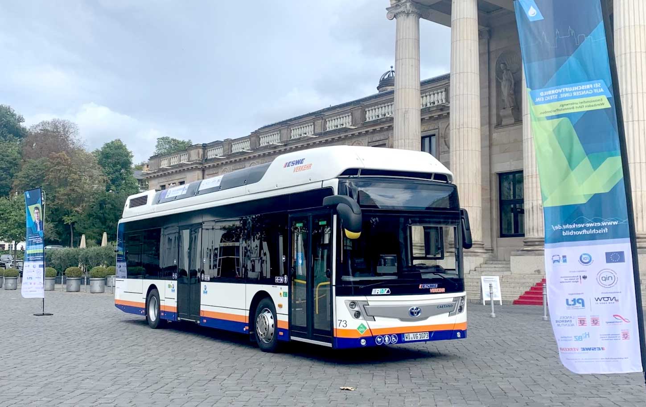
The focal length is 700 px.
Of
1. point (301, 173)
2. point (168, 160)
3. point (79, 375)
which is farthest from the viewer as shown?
point (168, 160)

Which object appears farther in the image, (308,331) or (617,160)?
(308,331)

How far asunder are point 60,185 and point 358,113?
38.0 meters

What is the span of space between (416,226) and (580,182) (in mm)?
5546

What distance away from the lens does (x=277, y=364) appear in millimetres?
10859

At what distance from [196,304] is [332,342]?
17.5ft

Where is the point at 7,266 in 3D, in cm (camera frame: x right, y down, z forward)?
(-2691, 535, 5947)

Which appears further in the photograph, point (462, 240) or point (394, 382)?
point (462, 240)

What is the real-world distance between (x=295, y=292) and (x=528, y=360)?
387 centimetres

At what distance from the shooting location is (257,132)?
46.0 metres

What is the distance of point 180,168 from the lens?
5181 centimetres

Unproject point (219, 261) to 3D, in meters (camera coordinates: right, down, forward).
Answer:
(-2.08, 1.17, 14.02)

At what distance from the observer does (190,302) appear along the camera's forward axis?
596 inches

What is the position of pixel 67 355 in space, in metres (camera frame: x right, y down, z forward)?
(-4.44, 2.64, 12.10)

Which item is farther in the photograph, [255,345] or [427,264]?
[255,345]

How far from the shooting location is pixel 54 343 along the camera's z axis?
1388cm

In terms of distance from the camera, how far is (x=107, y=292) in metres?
35.8

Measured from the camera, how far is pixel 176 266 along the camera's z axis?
15.9m

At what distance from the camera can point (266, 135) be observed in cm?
4459

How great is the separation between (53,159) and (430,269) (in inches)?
2367

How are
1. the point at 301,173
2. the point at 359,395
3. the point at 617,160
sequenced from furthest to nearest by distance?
the point at 301,173 > the point at 359,395 > the point at 617,160

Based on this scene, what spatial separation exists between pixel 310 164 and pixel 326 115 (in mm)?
28597

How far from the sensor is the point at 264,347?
1237 centimetres
